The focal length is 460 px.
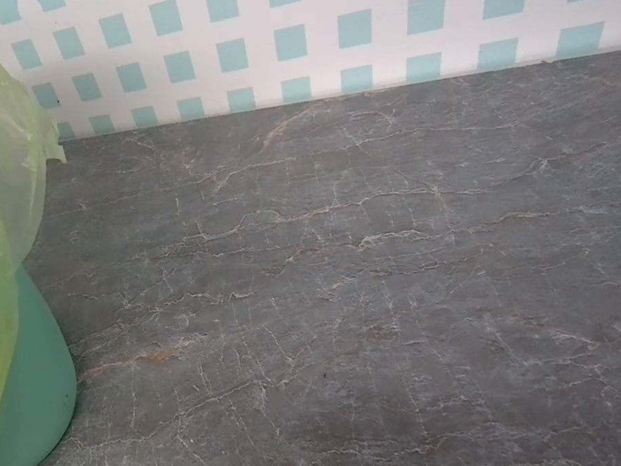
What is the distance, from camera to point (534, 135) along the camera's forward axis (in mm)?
397

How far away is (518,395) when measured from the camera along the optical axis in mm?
258

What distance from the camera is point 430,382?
265mm

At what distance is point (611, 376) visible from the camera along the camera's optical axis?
10.36 inches

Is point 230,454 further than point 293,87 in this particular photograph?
No

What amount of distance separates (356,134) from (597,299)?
0.678ft

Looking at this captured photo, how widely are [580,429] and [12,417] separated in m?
0.273

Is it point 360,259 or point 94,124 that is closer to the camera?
point 360,259

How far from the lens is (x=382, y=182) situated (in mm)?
382

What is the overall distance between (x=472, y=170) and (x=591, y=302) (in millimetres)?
120

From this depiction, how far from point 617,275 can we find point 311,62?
1.036 ft

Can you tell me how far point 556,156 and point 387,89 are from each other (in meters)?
0.152

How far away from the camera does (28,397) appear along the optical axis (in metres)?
0.217

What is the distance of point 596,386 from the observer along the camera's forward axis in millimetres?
260

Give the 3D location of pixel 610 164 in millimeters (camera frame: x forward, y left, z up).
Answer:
(366, -181, 38)

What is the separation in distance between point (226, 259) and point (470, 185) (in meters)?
0.175

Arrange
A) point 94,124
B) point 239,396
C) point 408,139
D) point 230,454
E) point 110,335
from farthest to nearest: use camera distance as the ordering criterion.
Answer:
point 94,124, point 408,139, point 110,335, point 239,396, point 230,454

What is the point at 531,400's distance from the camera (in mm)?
256

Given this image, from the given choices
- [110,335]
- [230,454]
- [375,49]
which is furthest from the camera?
[375,49]

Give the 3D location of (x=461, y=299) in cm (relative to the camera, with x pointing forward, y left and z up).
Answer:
(30.0, -8.1, -3.7)

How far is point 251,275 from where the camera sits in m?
0.328

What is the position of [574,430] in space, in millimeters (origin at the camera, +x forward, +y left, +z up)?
(245, -112, -84)

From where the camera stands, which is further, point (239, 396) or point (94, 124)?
point (94, 124)
